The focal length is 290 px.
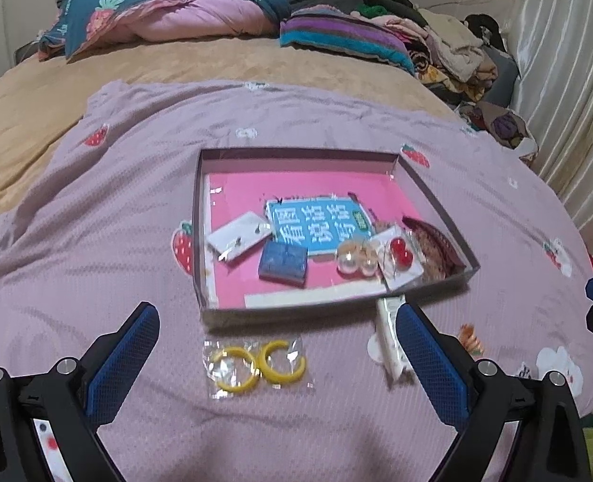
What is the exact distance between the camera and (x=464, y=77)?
4.439 ft

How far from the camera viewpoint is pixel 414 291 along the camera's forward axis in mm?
264

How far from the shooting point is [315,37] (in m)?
0.95

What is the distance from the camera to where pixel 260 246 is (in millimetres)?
302

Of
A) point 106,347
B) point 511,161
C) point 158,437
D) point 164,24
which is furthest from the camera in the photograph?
point 164,24

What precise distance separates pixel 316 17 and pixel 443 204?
1.01 m

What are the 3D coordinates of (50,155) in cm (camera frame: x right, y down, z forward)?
(-41.1, -14.0, 34.7)

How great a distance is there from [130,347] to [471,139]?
32.43 inches

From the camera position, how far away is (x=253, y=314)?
22.0 centimetres

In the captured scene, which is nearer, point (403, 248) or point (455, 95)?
point (403, 248)

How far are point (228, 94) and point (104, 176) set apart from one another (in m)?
0.33

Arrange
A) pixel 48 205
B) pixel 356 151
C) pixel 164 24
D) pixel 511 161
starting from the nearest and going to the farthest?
pixel 48 205, pixel 356 151, pixel 511 161, pixel 164 24

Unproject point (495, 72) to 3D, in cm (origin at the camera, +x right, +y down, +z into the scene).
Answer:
(133.3, -106.1, 134.2)

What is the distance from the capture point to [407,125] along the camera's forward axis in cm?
59.6

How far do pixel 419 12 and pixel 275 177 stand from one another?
1961 millimetres

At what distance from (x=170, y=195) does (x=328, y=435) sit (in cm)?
30.0

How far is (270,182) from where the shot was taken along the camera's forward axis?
378 millimetres

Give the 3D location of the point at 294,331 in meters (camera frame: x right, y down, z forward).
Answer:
(-0.001, 0.079, 0.249)

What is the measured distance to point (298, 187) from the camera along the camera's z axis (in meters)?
0.38

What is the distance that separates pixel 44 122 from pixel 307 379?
69.6cm

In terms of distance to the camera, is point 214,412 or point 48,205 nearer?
point 214,412

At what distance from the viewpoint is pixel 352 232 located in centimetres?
33.8

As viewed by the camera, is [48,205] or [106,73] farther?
[106,73]
